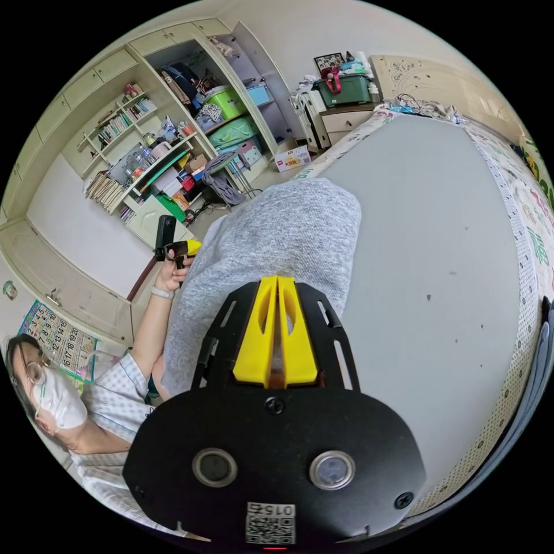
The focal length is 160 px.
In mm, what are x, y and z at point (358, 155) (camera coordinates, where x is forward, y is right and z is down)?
(309, 209, -317)

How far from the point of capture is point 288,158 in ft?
4.820

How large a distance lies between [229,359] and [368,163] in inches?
17.22

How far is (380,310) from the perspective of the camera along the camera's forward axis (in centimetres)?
13.5

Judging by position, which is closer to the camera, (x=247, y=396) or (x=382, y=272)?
(x=247, y=396)

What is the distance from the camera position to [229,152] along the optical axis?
1.121 meters

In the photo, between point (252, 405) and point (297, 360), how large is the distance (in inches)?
1.04

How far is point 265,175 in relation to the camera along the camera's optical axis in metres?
1.737

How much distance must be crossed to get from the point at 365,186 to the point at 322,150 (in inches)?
70.34

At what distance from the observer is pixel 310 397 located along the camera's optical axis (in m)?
0.046

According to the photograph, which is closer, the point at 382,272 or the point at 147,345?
the point at 382,272

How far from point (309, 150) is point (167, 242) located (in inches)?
71.12

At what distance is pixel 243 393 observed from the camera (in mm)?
48

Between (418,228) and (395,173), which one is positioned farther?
(395,173)

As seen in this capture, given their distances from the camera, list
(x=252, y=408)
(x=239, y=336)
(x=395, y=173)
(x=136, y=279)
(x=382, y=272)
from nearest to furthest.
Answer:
(x=252, y=408) → (x=239, y=336) → (x=382, y=272) → (x=395, y=173) → (x=136, y=279)

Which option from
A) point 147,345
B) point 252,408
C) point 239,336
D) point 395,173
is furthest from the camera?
point 147,345

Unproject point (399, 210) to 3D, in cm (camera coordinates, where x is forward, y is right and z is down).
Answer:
(18.0, 17.5, -10.0)

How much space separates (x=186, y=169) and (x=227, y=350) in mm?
2191

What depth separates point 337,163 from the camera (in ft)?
1.059

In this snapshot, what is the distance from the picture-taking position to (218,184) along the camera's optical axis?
54.86 inches

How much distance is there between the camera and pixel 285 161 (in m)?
1.500

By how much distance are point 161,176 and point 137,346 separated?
188.7 cm

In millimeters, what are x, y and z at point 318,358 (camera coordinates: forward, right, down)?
(64, 19, 33)
